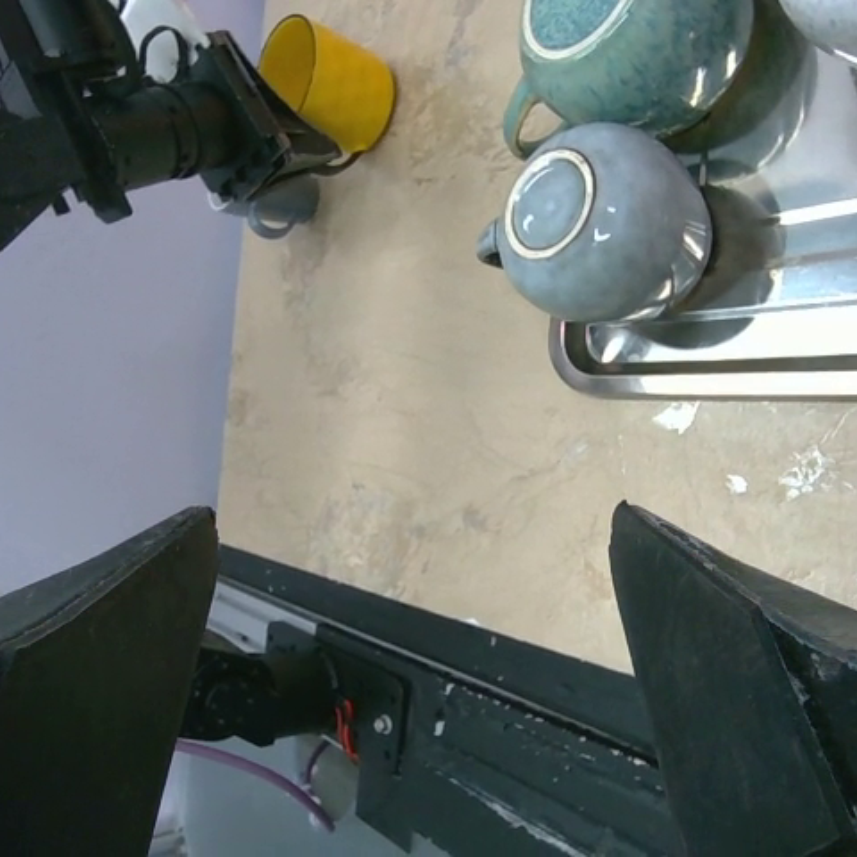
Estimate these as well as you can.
- Which way could the handle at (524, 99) slide in the image and risk hitting the yellow mug, left or right?
A) right
B) left
- B
- If the yellow mug were exchanged with the handle, would the yellow mug have to travel leftward in the camera's view?
A) no
B) yes
- A
